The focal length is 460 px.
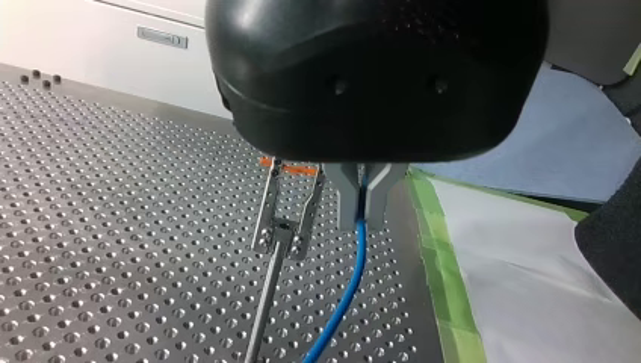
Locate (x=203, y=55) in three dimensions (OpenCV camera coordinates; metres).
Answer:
(-0.293, -0.337, 1.104)

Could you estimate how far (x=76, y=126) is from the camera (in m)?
0.564

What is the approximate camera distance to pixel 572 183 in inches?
31.65

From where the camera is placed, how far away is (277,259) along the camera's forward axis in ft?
0.894

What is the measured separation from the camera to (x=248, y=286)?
1.297 ft

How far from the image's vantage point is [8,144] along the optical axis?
0.491 meters

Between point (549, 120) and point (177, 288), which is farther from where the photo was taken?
point (549, 120)

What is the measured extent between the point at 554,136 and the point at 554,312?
503mm

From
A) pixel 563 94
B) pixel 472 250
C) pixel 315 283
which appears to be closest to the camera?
pixel 315 283

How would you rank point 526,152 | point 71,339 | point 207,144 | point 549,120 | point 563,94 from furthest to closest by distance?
point 563,94 > point 549,120 > point 526,152 > point 207,144 > point 71,339

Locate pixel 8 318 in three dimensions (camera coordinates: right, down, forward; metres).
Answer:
(-0.213, 0.082, 0.308)

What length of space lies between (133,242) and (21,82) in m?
0.388

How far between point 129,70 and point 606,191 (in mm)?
1061

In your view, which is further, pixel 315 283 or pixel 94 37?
pixel 94 37

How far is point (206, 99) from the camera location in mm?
1154

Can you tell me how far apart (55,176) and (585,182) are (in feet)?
2.649

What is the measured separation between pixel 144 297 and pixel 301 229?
0.172 meters

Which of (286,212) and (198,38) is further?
(198,38)

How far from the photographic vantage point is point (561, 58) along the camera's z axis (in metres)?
1.123

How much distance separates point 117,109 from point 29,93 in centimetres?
10.9

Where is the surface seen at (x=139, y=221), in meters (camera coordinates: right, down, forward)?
(-0.175, 0.024, 0.435)

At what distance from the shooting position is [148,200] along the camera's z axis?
18.48 inches

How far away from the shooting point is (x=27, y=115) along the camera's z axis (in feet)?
1.821
